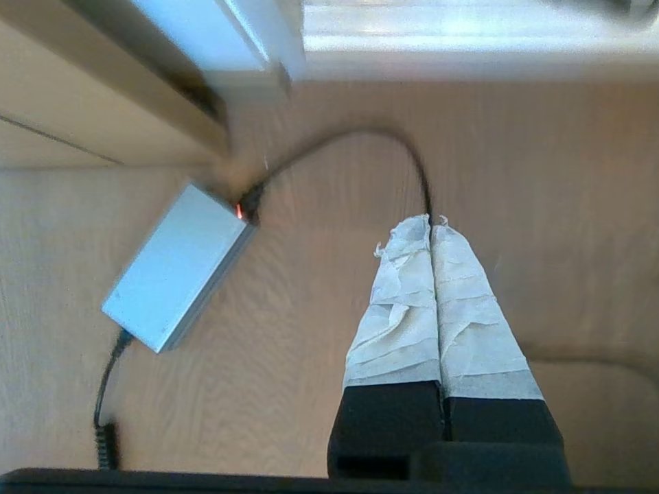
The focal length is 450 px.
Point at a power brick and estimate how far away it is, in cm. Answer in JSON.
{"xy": [177, 267], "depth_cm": 59.2}
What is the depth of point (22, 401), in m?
0.663
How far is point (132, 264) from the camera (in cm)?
59.8
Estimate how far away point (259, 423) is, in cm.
63.8
